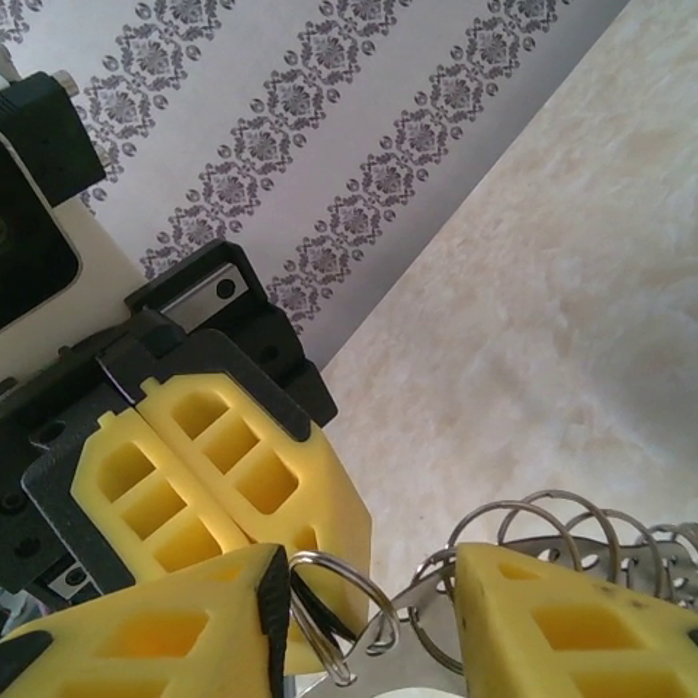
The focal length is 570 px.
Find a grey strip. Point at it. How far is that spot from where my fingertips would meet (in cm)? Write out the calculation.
Where the fingertips would meet: pixel (372, 571), depth ≈ 9.3 cm
Grey strip: pixel (295, 102), depth ≈ 61.1 cm
Forward = object depth - fingertip depth = 61.1 - 9.3 = 51.8 cm
Right of the fingertips ≈ -7.8 cm
Down from the fingertips ≈ -30.6 cm
Distance = sqrt(forward^2 + right^2 + down^2) = sqrt(51.8^2 + (-7.8)^2 + (-30.6)^2) = 60.7 cm
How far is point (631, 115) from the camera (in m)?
0.45
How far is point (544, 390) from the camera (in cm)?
35.2
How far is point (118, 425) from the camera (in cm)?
12.1
